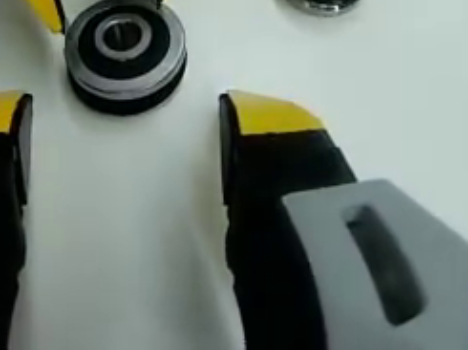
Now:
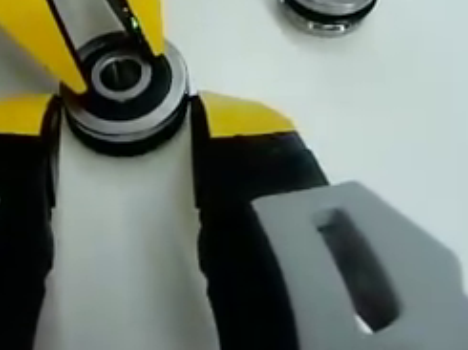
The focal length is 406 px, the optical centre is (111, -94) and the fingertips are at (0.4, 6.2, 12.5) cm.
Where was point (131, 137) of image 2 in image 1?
[129, 94]
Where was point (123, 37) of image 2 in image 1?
[128, 0]
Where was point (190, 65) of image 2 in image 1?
[186, 32]
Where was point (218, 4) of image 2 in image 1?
out of view
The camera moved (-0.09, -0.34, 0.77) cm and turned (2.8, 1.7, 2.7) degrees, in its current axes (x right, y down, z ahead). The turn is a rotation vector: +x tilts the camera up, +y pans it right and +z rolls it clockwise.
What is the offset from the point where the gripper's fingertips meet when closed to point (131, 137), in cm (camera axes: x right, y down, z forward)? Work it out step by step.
In image 1: (129, 94)
Lens distortion: too large to triangulate
Depth ≈ 10.6 cm
Right of the camera ≈ 0.6 cm
Down from the camera ≈ 6.8 cm
Offset = (right, down, depth) − fingertips = (0.6, 6.8, 10.6) − (0.4, 6.2, 12.5) = (0.2, 0.6, -1.9) cm
If I closed now, would that point be between the fingertips? yes
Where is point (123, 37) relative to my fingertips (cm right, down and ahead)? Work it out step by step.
In image 1: (128, 0)
Lens distortion: too large to triangulate
Depth ≈ 13.3 cm
Right of the camera = (x − centre x) × depth ÷ focal length = (123 − 111) × 13.3 ÷ 406 = 0.4 cm
Down from the camera = (y − centre y) × depth ÷ focal length = (37 − (-94)) × 13.3 ÷ 406 = 4.3 cm
Offset = (right, down, depth) − fingertips = (0.4, 4.3, 13.3) − (0.4, 6.2, 12.5) = (0.0, -1.9, 0.8) cm
If I closed now, would that point be between the fingertips? maybe
